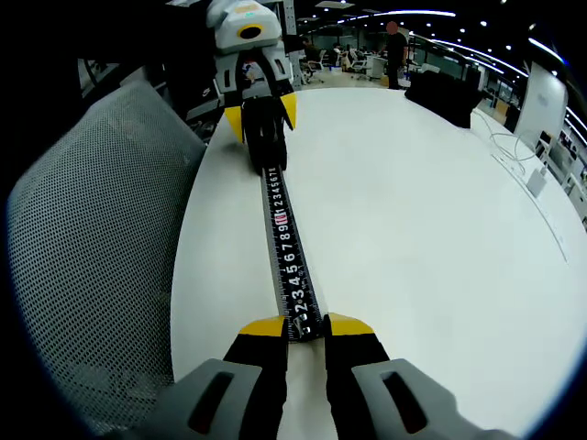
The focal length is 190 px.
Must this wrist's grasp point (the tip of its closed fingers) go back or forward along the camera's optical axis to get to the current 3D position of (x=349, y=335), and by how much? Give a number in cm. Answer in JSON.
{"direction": "back", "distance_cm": 4.6}

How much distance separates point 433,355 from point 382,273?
81mm

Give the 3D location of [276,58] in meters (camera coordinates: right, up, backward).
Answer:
(-0.030, 0.209, -0.176)

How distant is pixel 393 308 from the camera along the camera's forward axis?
0.123 metres

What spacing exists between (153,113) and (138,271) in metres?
0.234

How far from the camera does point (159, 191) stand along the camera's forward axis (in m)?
0.199

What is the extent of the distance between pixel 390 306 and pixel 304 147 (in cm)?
23.1

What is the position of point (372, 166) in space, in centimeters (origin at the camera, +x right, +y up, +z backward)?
(9.0, 7.4, -22.6)

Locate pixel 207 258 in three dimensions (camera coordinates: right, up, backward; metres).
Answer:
(-0.086, -0.031, -0.164)

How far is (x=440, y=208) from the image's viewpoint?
175 mm

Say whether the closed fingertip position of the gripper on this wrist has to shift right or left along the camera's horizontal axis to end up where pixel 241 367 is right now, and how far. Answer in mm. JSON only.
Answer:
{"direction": "left", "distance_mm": 25}

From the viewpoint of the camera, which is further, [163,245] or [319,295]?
[163,245]

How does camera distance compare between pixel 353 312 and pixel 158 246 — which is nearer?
pixel 353 312

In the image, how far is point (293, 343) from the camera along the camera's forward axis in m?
0.115

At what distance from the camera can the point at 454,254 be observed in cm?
14.1

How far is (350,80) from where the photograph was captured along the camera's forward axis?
343.6 centimetres

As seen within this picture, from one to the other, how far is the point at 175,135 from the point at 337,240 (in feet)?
0.975

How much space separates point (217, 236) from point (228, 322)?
0.283 ft

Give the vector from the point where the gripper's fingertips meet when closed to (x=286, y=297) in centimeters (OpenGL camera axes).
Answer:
(-1.4, 1.1, -0.5)

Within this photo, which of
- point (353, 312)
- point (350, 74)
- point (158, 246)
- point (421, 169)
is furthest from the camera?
point (350, 74)

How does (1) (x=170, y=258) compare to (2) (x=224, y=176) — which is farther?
(2) (x=224, y=176)

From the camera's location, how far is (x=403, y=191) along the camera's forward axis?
0.641 feet

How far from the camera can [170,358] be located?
0.116 meters

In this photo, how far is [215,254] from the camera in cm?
16.7

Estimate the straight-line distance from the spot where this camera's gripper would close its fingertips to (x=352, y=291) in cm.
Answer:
3.8

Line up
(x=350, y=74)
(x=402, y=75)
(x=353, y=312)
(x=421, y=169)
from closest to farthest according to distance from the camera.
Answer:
1. (x=353, y=312)
2. (x=421, y=169)
3. (x=402, y=75)
4. (x=350, y=74)

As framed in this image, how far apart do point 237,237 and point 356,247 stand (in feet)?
0.355
